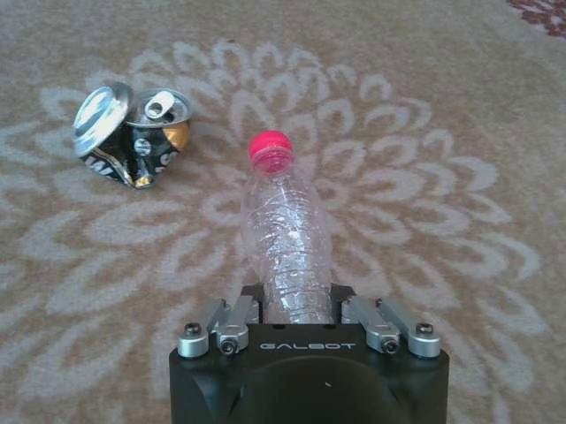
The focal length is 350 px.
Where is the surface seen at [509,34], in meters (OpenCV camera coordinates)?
(0.354, -0.276, 0.526)

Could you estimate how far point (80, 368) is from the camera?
19.5 centimetres

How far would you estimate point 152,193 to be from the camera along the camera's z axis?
0.27 m

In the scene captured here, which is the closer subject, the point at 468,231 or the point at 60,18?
the point at 468,231

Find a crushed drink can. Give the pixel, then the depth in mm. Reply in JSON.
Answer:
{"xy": [133, 132], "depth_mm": 247}

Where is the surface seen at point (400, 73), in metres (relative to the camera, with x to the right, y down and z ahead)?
(0.146, -0.169, 0.413)

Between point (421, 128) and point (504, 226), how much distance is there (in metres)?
0.13

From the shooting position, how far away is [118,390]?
19.3 centimetres

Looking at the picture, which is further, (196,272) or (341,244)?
(341,244)

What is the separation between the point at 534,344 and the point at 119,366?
288 mm

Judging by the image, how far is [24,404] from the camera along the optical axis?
18.2 cm

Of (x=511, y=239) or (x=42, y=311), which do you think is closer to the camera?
(x=42, y=311)

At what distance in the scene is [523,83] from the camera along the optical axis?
0.46 m

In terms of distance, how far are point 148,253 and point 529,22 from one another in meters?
0.69

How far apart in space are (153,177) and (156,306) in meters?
0.10

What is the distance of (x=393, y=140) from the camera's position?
0.35 metres

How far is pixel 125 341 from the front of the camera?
0.679ft

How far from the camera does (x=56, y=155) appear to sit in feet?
0.88

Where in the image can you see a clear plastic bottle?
[288, 238]
